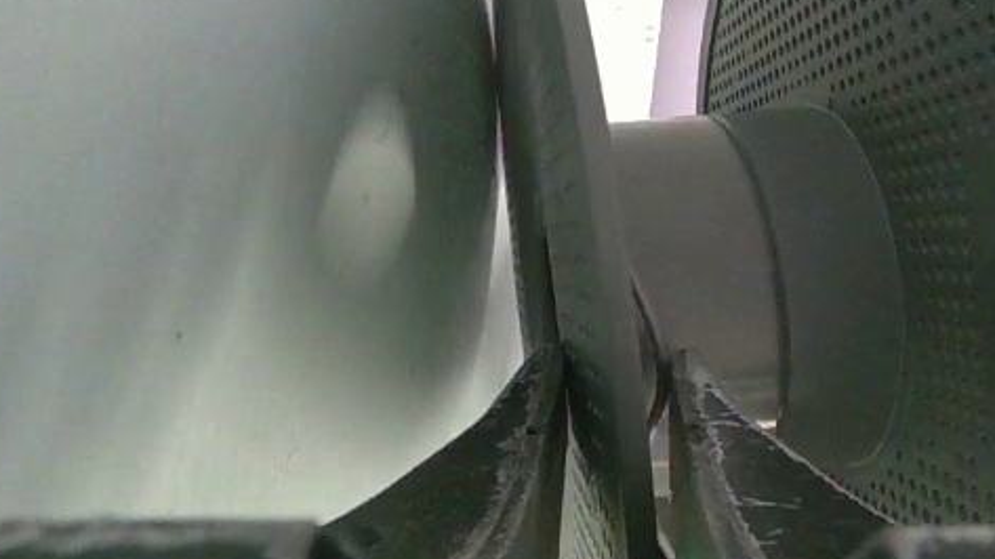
(1) If the hand keeps moving straight where it points, how far until the fingertips are level with the big dark grey round spool at x=888, y=17? Report lengths in inches. Roughly is fine.
Solution: Approx. 3 in.
(2) The big dark grey round spool at x=888, y=17 sits on which side of the fingers, left or right?
Solution: Right.
(3) Are my fingertips within 0.4 in of the thin flange at x=571, y=263?
Solution: No.
